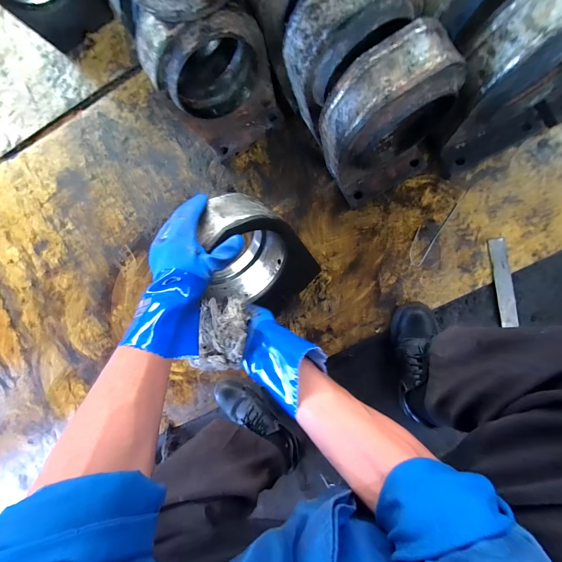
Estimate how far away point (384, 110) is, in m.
0.47
